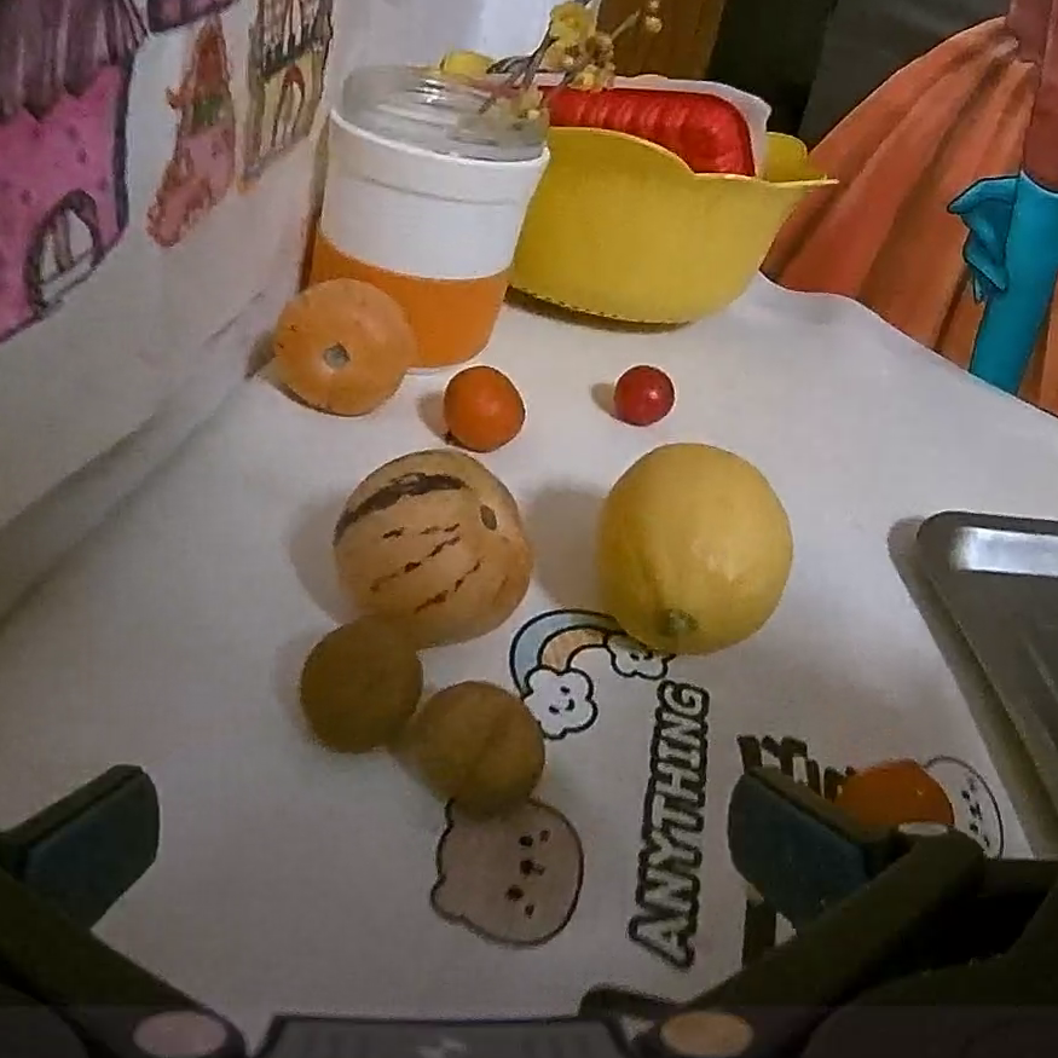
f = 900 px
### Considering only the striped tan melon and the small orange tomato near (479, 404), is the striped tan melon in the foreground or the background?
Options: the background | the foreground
the foreground

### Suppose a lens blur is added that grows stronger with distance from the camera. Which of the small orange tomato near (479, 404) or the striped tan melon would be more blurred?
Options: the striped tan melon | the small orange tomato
the small orange tomato

